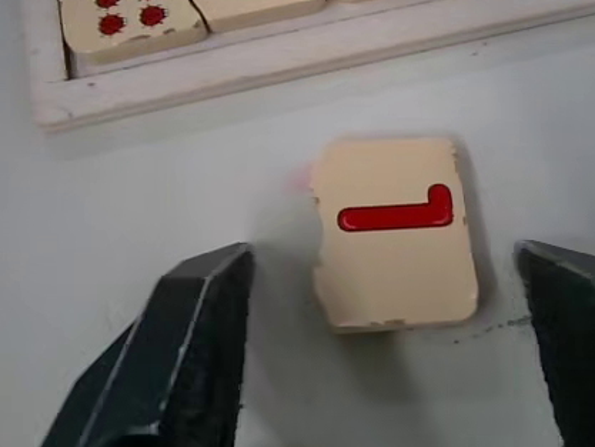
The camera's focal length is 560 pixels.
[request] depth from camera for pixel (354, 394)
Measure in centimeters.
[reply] 9.7 cm
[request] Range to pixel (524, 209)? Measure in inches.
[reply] 4.1 in
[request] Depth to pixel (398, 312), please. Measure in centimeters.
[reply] 9.5 cm
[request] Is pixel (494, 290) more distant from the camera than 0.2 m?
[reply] nope
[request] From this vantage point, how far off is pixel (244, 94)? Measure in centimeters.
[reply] 11.5 cm
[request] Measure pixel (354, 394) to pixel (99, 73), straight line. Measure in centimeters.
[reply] 8.1 cm
